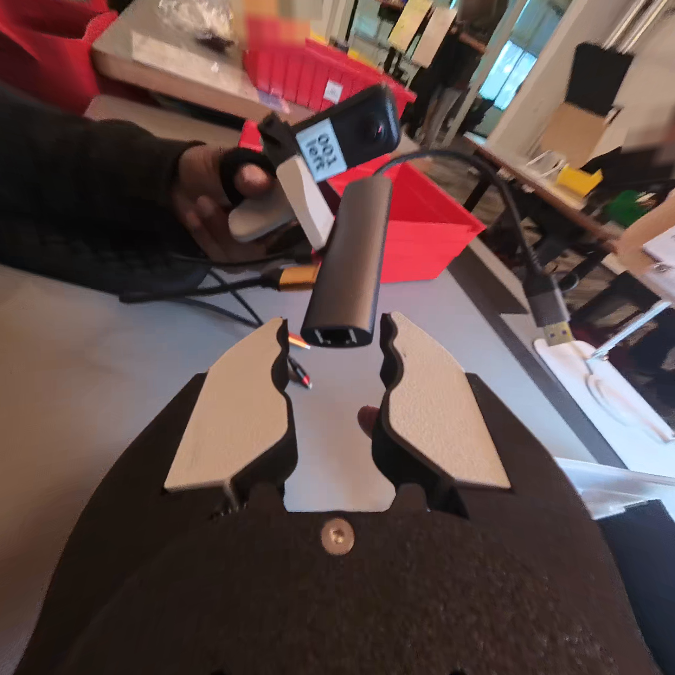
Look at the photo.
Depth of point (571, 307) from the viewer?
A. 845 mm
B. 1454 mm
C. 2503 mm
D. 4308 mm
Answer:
C. 2503 mm
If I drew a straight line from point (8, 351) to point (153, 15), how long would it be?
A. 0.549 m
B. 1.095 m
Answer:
B. 1.095 m
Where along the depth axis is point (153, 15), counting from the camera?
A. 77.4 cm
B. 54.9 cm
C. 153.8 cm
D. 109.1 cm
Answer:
A. 77.4 cm
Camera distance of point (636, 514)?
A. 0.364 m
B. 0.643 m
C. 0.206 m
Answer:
C. 0.206 m
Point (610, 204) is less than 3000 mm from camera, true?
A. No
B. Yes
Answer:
B. Yes
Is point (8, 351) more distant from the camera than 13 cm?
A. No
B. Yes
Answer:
B. Yes
